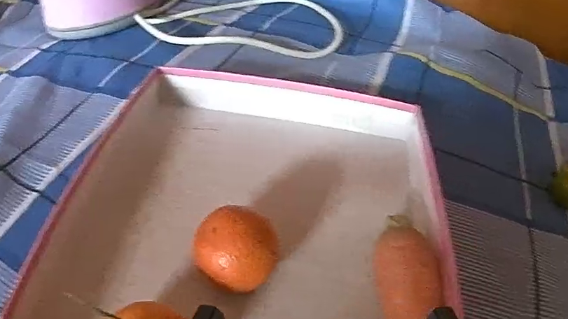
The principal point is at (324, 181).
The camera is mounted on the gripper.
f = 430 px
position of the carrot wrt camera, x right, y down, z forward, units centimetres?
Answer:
[3.8, 3.0, 18.9]
